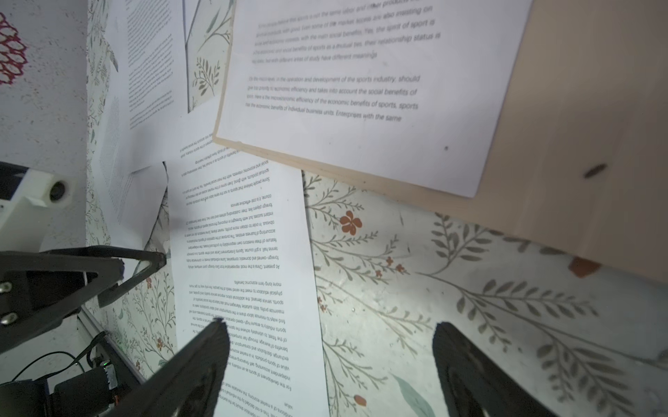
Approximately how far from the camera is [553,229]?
0.09m

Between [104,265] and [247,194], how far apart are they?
0.13 metres

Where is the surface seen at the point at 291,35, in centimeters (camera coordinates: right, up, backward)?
(-2.9, 11.3, -16.8)

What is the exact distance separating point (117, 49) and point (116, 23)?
4.5 centimetres

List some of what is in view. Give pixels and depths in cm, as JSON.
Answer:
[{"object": "sheet", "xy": [238, 253], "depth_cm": 20.5}]

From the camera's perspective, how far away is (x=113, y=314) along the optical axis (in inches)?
16.11

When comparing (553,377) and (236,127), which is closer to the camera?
(553,377)

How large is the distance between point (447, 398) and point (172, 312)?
312 millimetres

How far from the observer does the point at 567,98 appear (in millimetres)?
88

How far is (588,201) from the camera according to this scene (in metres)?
0.09

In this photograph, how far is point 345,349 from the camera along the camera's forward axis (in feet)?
0.48

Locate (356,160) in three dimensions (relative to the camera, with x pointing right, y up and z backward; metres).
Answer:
(0.015, 0.023, -0.138)

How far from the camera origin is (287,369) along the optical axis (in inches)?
6.82

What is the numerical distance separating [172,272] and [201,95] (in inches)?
7.55

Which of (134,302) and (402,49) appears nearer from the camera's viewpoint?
(402,49)

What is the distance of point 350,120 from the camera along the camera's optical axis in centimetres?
14.0

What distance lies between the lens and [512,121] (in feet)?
0.32
